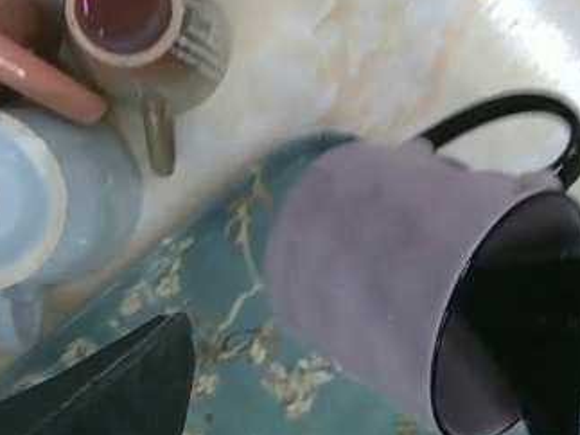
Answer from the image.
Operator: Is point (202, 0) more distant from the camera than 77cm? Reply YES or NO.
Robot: NO
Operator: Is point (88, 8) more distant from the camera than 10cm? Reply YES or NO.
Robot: YES
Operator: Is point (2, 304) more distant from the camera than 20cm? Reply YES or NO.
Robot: YES
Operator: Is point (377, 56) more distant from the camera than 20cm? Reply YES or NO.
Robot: YES
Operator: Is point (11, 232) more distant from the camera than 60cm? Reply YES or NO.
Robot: NO
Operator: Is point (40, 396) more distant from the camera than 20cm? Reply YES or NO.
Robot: NO
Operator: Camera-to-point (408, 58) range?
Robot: Its depth is about 37.8cm.
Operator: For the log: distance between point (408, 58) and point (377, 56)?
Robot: Roughly 1.5cm in a straight line.
